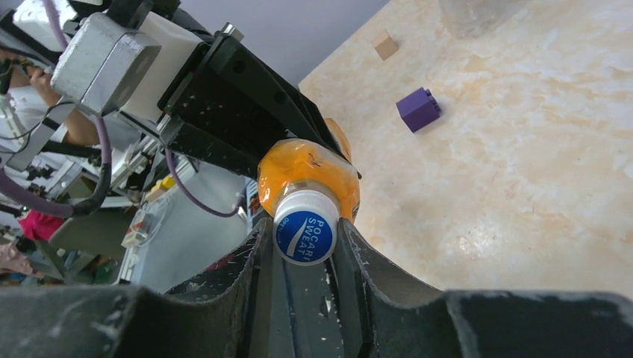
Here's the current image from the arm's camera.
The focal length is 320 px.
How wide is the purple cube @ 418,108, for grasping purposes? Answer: I'd estimate 4.3 centimetres.
